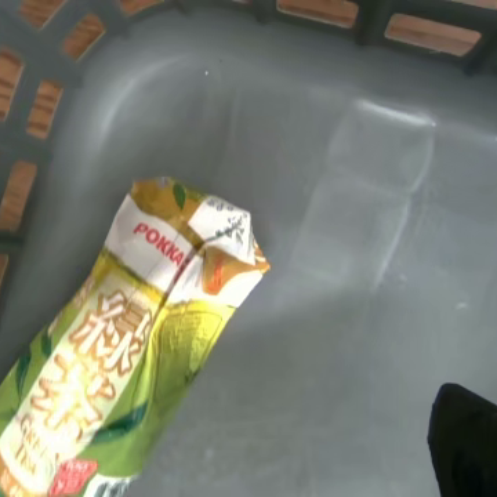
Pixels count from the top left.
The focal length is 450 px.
(1) What planar move lines the claw up with the yellow-green packet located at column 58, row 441, no forward motion (centimeters)? Format: JSON Count left and up as positive.
Solution: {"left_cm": 3.9, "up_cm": -4.2}
(2) how far in front of the tool tip is the yellow-green packet, along the approach
Answer in centimeters. Format: JSON
Solution: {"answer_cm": 2.8}
